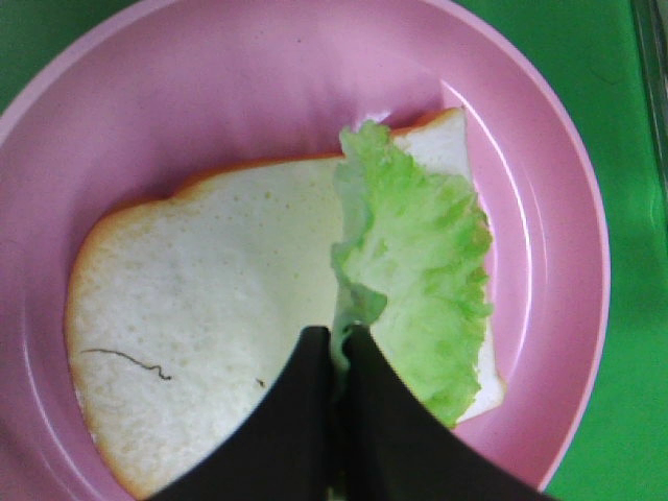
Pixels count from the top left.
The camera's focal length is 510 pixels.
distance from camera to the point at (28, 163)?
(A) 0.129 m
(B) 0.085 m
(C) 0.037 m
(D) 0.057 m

(A) 0.129 m

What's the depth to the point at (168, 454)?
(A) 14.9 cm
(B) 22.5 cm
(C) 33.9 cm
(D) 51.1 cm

(A) 14.9 cm

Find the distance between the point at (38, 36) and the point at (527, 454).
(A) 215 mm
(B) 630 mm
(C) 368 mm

(A) 215 mm

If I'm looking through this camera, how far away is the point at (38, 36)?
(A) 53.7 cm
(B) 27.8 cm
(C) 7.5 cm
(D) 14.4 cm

(D) 14.4 cm

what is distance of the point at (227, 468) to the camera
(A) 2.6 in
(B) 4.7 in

(A) 2.6 in

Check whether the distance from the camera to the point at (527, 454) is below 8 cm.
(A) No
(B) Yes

(A) No

